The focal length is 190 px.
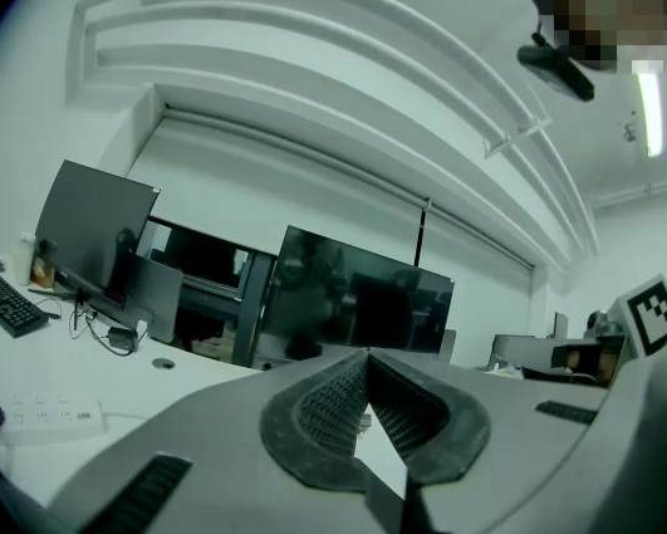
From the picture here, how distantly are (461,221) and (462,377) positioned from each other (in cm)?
144.6

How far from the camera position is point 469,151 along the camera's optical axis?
0.837 meters

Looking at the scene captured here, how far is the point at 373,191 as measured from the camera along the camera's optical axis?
1.015m

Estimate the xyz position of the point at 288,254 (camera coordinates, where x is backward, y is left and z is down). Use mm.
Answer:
(-482, 116, -32)

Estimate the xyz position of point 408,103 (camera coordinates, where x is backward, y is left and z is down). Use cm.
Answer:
(-74.2, -36.6, -85.8)

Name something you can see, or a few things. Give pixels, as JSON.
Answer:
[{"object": "keyboard", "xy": [1, 297]}]

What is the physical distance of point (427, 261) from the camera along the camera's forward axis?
3.573 feet

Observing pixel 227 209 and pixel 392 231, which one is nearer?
pixel 227 209

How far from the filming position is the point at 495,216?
1043 mm

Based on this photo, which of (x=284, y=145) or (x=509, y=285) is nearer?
(x=284, y=145)

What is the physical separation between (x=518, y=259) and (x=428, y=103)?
66.65 inches

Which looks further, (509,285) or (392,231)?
(509,285)

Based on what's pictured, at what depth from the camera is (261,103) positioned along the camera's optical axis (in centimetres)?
67.9

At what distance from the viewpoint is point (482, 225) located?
1.136 meters

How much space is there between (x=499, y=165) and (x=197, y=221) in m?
1.820

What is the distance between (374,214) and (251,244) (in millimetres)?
654

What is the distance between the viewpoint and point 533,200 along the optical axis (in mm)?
1043

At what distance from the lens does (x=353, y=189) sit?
3.232 ft
